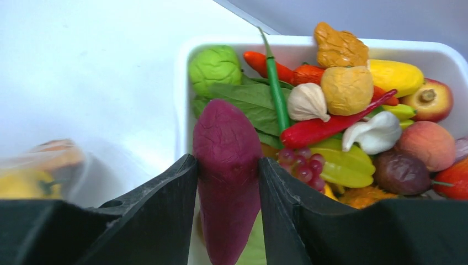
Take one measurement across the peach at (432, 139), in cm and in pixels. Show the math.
True size ≈ 5.2 cm
Edges: (420, 159), (441, 126)
Apparent size = √((441 − 420)² + (159 − 126)²) = 39 px
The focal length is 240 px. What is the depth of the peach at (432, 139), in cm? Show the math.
Depth = focal length × true size ÷ apparent size = 240 × 5.2 ÷ 39 = 32.0 cm
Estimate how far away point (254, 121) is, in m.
0.32
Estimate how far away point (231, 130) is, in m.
0.13
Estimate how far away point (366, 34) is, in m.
0.43
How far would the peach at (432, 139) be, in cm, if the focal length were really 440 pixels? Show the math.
Depth = focal length × true size ÷ apparent size = 440 × 5.2 ÷ 39 = 58.7 cm
